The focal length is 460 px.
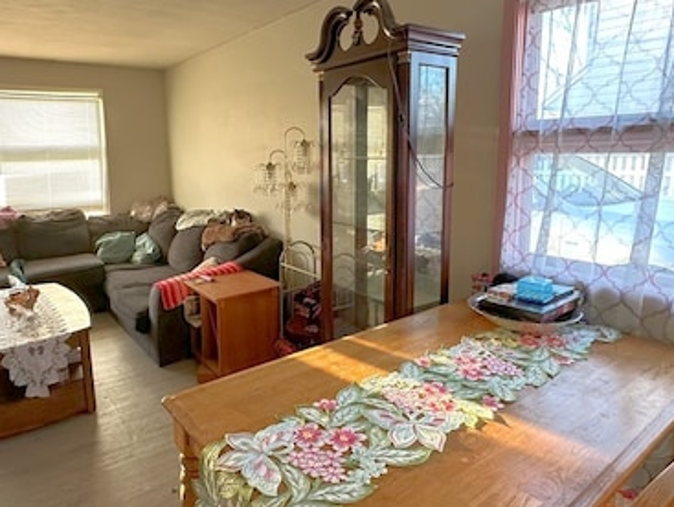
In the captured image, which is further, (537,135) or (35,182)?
(35,182)

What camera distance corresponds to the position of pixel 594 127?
1.67 meters

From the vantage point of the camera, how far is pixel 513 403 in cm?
121

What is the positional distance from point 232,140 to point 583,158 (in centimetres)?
284

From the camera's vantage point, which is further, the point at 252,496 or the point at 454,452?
the point at 454,452

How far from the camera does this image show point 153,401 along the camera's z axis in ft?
8.59

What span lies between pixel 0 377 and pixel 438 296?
7.53ft

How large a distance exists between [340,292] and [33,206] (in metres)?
3.88

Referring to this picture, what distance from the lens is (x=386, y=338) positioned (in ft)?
5.10

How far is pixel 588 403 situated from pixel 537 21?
1368 mm

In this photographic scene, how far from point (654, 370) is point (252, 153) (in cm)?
292

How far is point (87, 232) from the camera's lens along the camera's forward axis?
436cm

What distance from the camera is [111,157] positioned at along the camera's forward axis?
475cm

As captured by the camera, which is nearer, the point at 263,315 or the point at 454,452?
the point at 454,452

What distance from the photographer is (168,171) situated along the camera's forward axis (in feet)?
17.0

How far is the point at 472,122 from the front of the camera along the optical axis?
2047mm

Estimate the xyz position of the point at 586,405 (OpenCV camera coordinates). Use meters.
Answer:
(0.60, 0.36, 1.22)

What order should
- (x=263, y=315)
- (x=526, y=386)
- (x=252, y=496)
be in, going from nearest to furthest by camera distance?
(x=252, y=496)
(x=526, y=386)
(x=263, y=315)

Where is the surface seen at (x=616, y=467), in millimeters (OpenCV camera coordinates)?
(538, 413, 994)

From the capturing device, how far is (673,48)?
1463mm

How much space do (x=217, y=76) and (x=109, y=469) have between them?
3.14 metres

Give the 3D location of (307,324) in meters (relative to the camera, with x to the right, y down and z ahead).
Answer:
(-0.20, 0.42, 2.82)

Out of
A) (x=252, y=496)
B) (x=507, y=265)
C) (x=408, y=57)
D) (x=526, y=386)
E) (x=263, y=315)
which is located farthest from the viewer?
(x=263, y=315)
